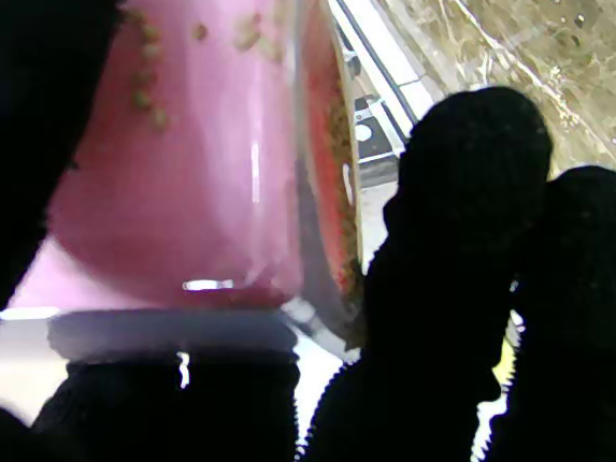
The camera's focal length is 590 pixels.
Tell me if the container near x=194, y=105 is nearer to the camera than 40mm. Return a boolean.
False

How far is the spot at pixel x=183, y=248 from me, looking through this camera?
3.2in

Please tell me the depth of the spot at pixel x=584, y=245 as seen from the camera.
3.8in

